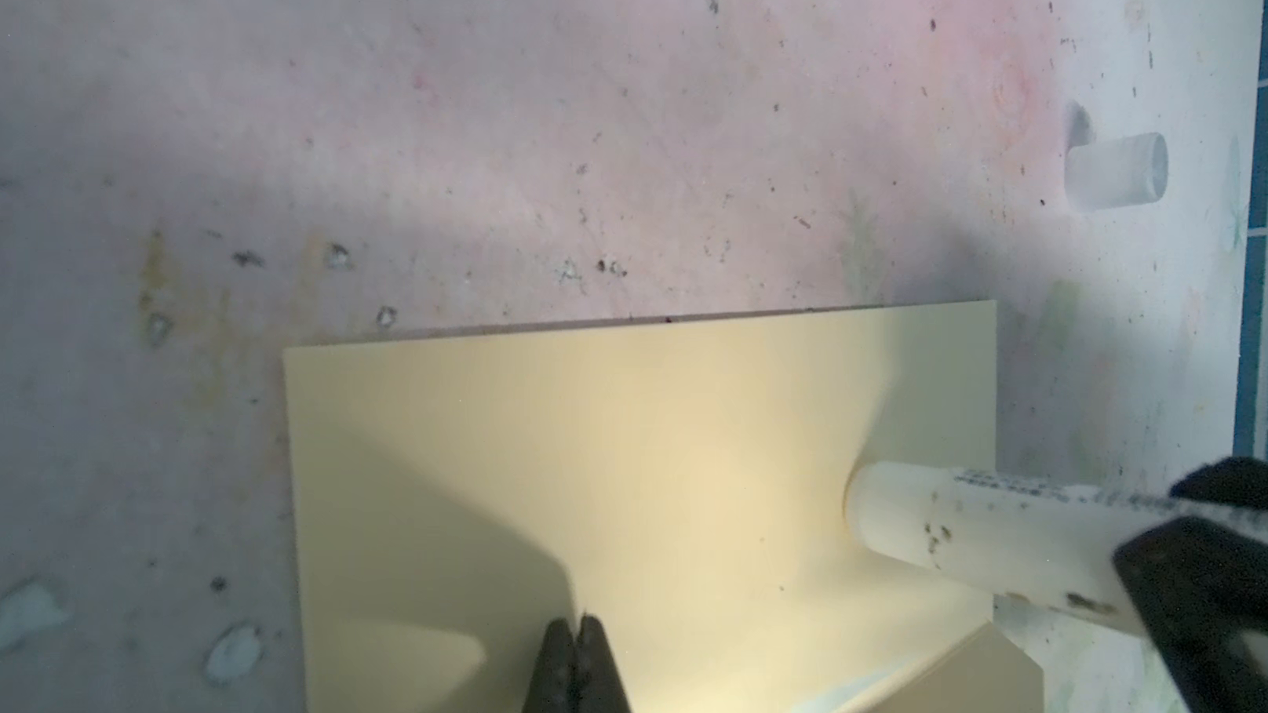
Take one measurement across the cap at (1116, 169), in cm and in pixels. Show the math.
Actual size ~ 2.5 cm
Edge pixels: (1112, 139), (1121, 205)
Size in pixels = sqrt((1121 - 1112)**2 + (205 - 139)**2) = 67 px
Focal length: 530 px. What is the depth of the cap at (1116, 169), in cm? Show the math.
Depth = focal length * actual size / size in pixels = 530 * 2.5 / 67 = 19.8 cm
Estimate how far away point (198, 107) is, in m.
0.069
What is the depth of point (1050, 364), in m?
0.217
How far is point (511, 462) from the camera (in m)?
0.092
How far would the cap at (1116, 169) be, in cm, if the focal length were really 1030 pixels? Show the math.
Depth = focal length * actual size / size in pixels = 1030 * 2.5 / 67 = 38.4 cm
